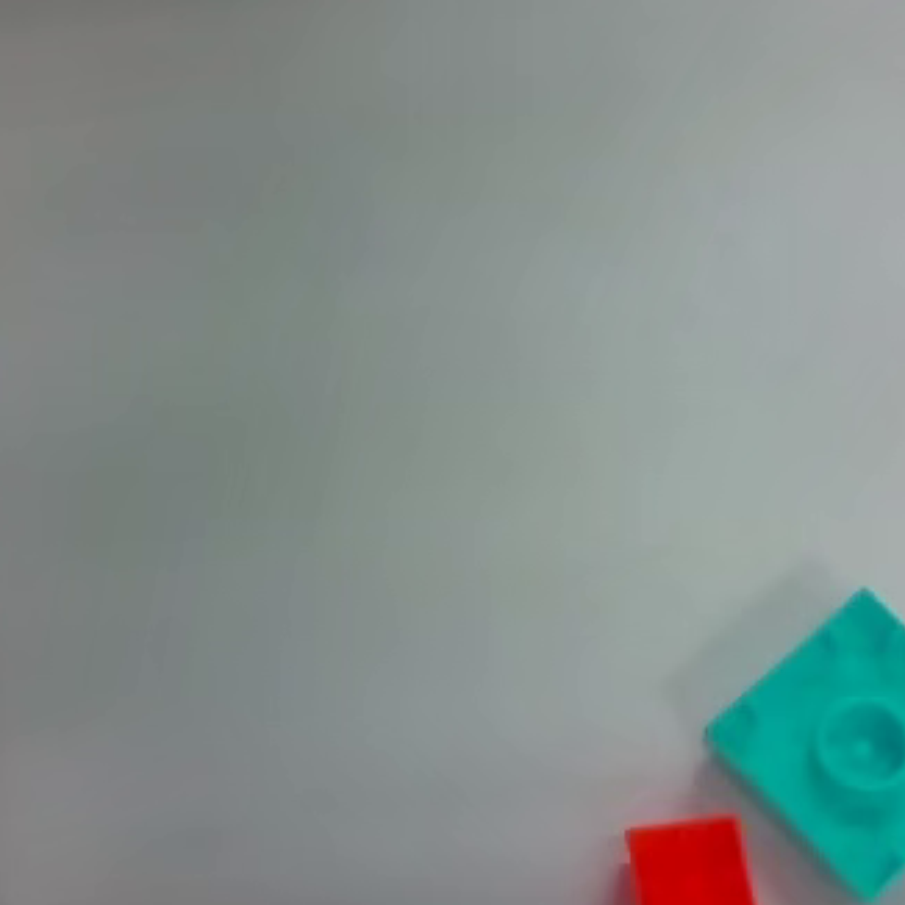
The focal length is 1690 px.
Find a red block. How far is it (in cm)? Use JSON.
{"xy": [692, 875], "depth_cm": 23.2}
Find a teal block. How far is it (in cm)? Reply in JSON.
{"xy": [859, 739], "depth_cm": 23.7}
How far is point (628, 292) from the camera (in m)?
0.274
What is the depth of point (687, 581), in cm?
25.7
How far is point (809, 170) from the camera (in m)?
0.276
